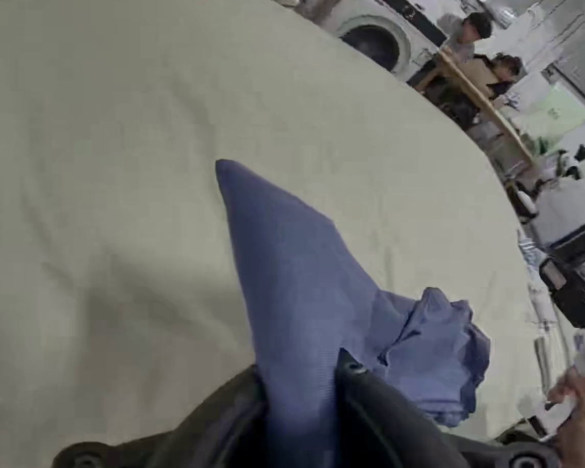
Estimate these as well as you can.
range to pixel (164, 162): 25 cm
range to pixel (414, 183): 53 cm
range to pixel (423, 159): 63 cm
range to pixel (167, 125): 27 cm
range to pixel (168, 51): 33 cm
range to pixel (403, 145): 60 cm
